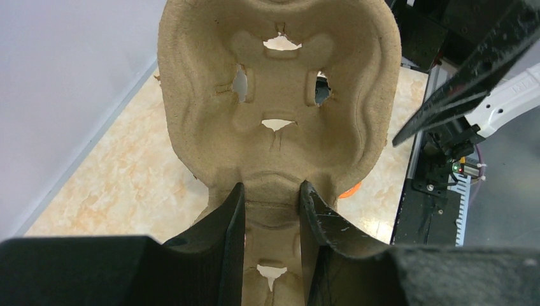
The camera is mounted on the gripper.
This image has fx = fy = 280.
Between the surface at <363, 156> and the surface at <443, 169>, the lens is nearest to the surface at <363, 156>.
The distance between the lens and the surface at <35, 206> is sixty centimetres.
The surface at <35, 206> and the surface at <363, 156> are seventy-five centimetres apart.
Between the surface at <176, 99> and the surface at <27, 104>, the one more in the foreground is the surface at <176, 99>.
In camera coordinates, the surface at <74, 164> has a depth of sixty-five centimetres.
